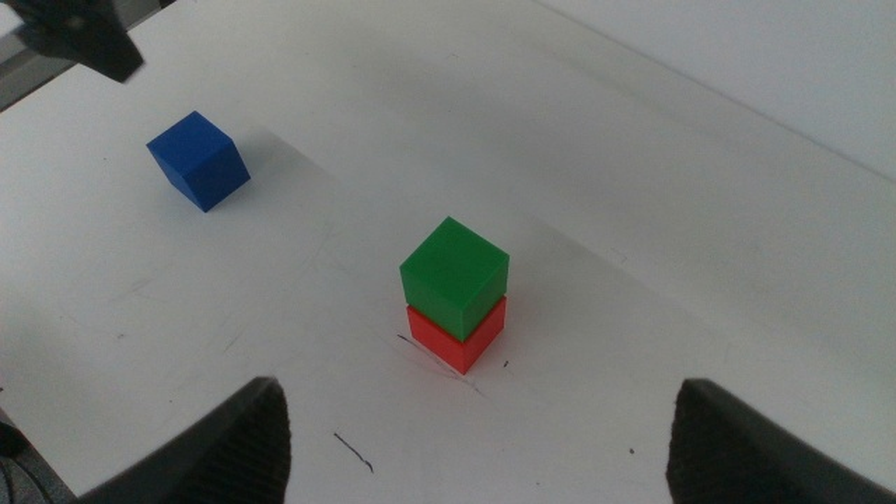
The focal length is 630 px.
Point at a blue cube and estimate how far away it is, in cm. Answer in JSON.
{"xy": [198, 161], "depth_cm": 50.5}
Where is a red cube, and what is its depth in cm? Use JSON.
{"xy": [455, 336], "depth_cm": 42.4}
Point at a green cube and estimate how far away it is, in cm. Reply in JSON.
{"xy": [451, 277], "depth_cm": 38.4}
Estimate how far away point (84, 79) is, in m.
0.645
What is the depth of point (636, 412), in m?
0.453
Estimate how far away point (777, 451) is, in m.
0.088
